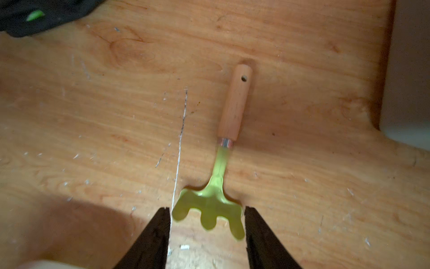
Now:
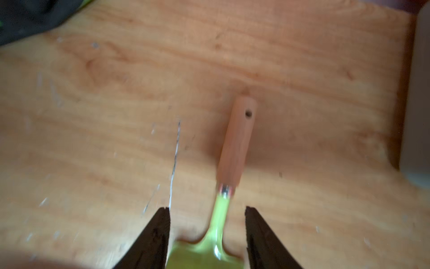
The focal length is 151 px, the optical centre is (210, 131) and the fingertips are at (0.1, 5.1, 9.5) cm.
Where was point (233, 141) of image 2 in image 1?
[232, 102]
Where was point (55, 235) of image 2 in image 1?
[86, 182]
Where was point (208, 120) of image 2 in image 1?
[211, 88]
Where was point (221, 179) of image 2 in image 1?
[222, 135]
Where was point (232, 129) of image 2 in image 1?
[230, 93]
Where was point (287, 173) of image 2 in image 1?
[279, 133]
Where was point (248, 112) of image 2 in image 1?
[244, 77]
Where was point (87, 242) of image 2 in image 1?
[111, 188]
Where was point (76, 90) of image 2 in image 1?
[101, 66]
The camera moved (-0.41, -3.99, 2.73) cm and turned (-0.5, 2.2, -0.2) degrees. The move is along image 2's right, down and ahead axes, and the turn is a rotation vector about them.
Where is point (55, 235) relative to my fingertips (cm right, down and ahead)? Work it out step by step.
In image 1: (86, 182)
Lens distortion: small
Corrected for the turn = (86, 182) rotated by (0.5, -2.2, 0.2) degrees = (76, 182)
Shift in y = 182 - 235 = -53 px
Pixels from centre = 182 - 131 = 51 px
Depth = (focal length × move down - pixels from centre × move ahead) / shift = (151 × (-3.99) - 51 × 2.73) / (-53) = (-602.49 - 139.23) / (-53) = -741.72 / (-53) = 14.0 cm
Right of the camera ≈ -14.4 cm
Down from the camera ≈ 9.1 cm
From the fingertips = (right, down, depth) - fingertips = (-14.4, 9.1, 14.0) - (0.1, 5.1, 9.5) = (-14.5, 4.0, 4.5) cm
Between the fingers? no
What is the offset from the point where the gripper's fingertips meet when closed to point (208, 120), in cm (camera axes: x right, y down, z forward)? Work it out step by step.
In image 1: (211, 88)
Lens distortion: small, but non-square pixels can throw off triangulation
Depth ≈ 16.0 cm
Right of the camera = (x - centre x) × depth / focal length = (208 - 210) × 16.0 / 151 = -0.2 cm
Down from the camera = (y - centre y) × depth / focal length = (120 - 131) × 16.0 / 151 = -1.2 cm
From the fingertips = (right, down, depth) - fingertips = (-0.2, -1.2, 16.0) - (0.1, 5.1, 9.5) = (-0.3, -6.3, 6.5) cm
Between the fingers? no
